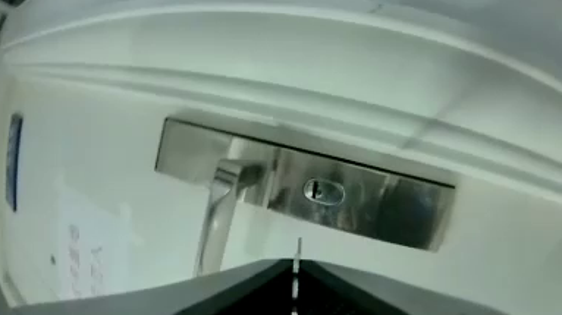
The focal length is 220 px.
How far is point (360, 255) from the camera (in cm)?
18.9
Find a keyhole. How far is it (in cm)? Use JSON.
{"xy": [325, 191], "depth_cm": 19.1}
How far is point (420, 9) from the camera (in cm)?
14.1
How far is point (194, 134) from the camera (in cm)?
21.9
